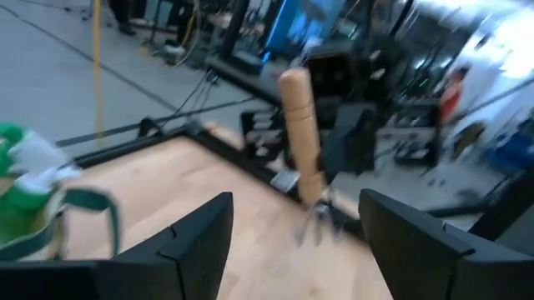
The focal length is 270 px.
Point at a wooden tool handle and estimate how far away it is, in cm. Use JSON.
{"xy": [294, 82], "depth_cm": 15.7}
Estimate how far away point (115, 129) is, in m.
2.206
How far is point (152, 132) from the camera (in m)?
0.678
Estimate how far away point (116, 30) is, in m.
4.656
